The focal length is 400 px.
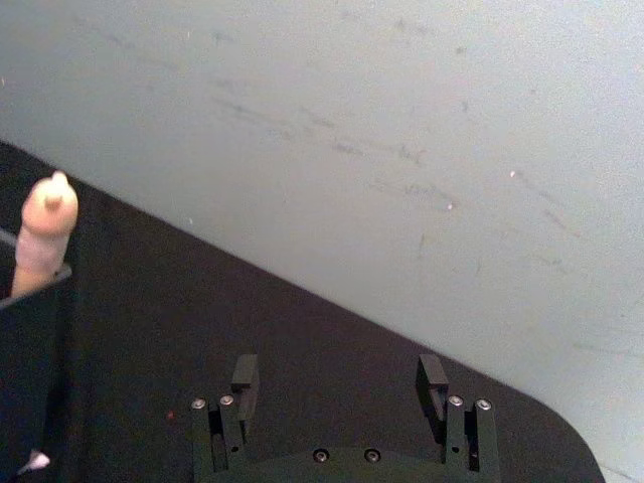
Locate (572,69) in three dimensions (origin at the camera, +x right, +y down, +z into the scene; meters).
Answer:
(0.208, -0.142, 0.323)

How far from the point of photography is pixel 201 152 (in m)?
0.44

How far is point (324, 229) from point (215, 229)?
5.30 inches

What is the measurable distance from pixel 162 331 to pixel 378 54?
30.9 centimetres

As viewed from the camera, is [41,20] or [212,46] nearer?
[212,46]

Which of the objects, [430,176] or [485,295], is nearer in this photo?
[430,176]

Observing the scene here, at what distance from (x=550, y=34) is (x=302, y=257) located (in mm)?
309

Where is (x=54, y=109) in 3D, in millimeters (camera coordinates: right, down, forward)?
(-322, -162, 478)

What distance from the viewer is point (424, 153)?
14.89 inches

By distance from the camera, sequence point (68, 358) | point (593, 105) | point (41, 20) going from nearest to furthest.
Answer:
point (68, 358) < point (593, 105) < point (41, 20)

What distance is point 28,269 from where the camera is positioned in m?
0.15

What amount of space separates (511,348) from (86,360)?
0.40 metres

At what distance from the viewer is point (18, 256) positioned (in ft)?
0.49

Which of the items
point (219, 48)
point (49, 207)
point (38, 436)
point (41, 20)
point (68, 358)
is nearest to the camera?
point (49, 207)

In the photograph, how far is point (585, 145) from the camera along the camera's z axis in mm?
339

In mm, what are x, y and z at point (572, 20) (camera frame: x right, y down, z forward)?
(201, -176, 312)

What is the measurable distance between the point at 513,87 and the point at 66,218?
13.69 inches

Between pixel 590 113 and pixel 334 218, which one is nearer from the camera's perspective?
pixel 590 113

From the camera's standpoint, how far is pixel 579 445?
1.252 feet

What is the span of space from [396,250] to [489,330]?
0.13m

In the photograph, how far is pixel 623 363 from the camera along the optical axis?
39.6 centimetres

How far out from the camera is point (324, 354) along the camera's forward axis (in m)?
0.37

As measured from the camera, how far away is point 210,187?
45.5 cm
